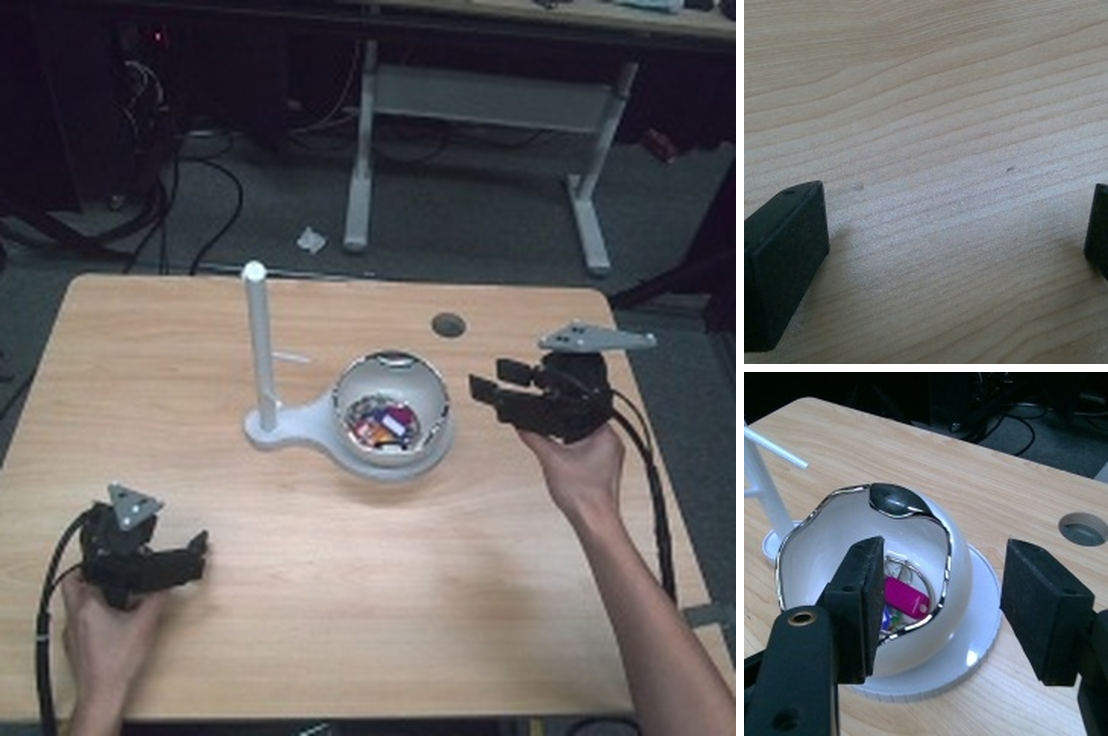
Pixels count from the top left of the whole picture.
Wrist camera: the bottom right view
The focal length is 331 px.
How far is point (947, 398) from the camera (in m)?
1.508
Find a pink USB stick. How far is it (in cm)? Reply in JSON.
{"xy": [907, 598], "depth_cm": 25.9}
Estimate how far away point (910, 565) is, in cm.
28.4
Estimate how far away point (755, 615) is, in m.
0.304
